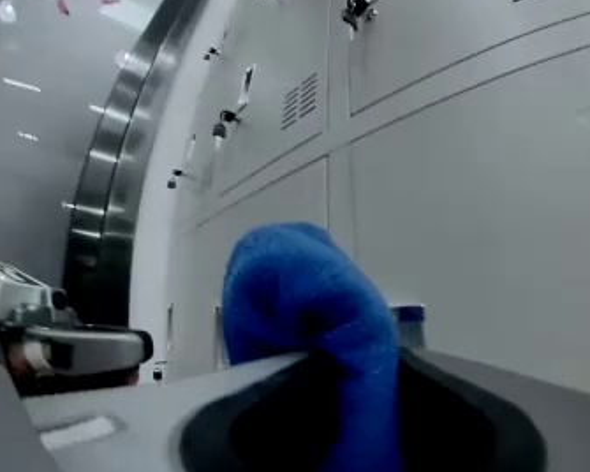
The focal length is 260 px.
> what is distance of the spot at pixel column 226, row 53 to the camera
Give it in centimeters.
71.8 centimeters.
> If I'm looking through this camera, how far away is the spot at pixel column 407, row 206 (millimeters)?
It's about 178 millimeters away.
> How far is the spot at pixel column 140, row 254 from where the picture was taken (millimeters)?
675 millimeters or so.
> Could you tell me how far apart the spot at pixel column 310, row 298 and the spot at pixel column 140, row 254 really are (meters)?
Roughly 0.708 meters in a straight line.
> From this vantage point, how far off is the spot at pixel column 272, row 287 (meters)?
Somewhere near 0.101 meters.
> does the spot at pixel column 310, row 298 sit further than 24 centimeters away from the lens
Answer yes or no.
No
